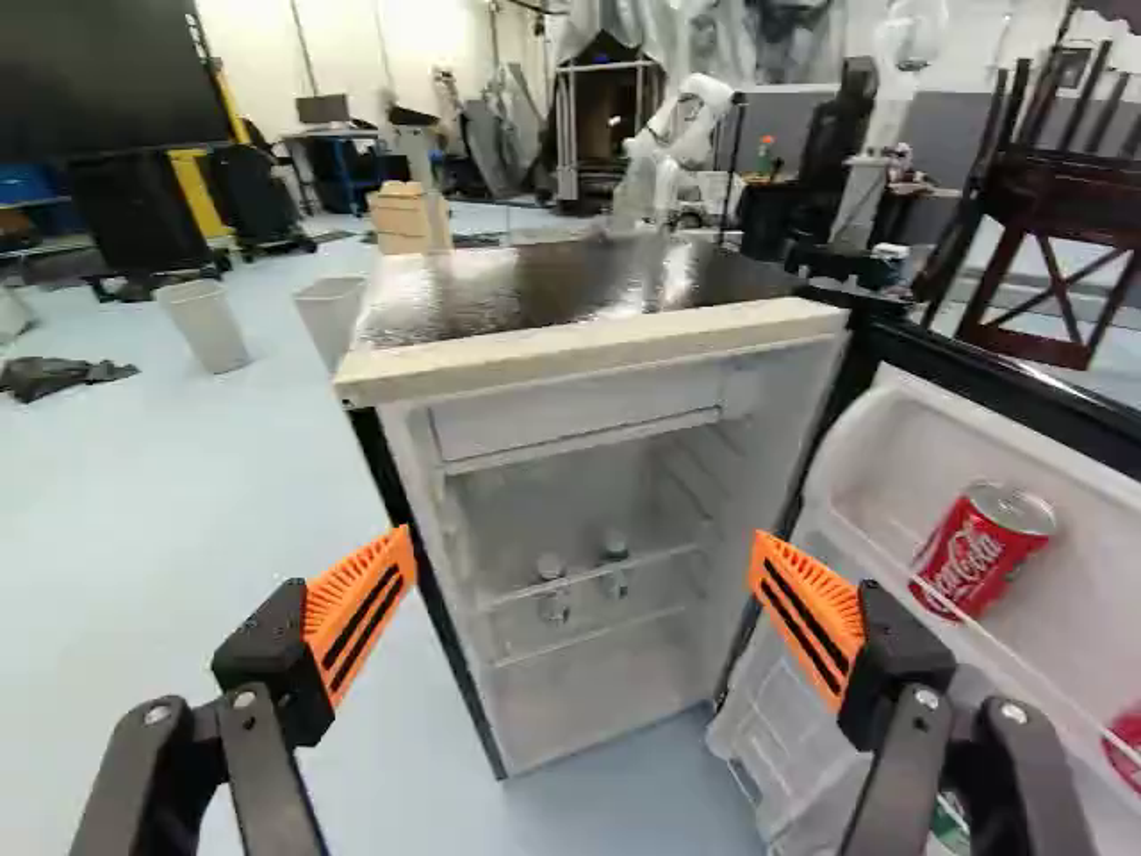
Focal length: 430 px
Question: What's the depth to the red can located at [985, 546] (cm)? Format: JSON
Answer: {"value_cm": 29}

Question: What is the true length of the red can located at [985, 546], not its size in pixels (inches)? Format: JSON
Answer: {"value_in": 4}

